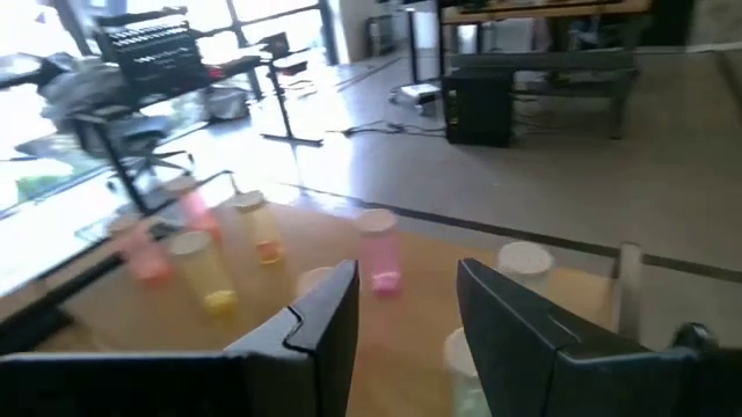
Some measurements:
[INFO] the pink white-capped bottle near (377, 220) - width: 2.7cm
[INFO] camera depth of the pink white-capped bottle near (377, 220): 25.2cm
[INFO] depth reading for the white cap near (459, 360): 15.7cm
